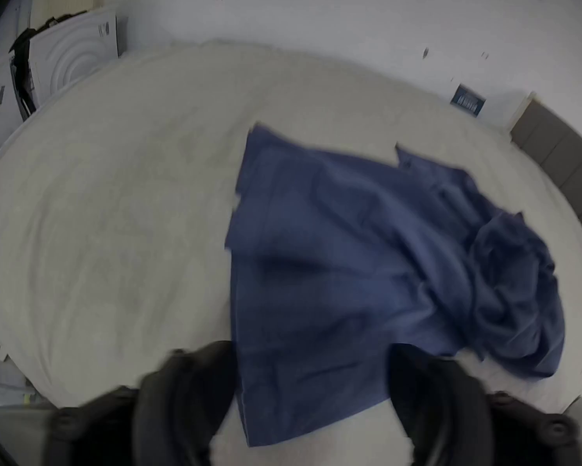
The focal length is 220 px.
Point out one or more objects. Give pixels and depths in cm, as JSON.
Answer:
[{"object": "shirt", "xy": [367, 268], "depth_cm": 15.6}]

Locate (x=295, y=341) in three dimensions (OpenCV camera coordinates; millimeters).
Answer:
(2, 71, 134)

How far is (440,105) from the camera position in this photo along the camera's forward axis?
571mm

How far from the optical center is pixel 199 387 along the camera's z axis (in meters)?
0.066

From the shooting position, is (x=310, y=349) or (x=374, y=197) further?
(x=374, y=197)

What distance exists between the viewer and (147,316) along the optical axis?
0.126 m

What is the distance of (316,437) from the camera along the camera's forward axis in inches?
3.78

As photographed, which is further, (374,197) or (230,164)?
(230,164)

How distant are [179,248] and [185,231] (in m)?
0.015

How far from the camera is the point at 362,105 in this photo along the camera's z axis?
1.201 feet

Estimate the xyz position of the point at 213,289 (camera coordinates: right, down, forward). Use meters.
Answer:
(-0.054, 0.038, 0.143)

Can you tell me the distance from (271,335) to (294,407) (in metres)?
0.048

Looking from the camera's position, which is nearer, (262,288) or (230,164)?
(262,288)

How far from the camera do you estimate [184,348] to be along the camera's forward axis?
118 mm

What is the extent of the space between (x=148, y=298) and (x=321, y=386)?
0.131 m

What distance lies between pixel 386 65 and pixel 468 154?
727 mm

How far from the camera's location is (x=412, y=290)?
0.148m

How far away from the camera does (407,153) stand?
28.0 cm
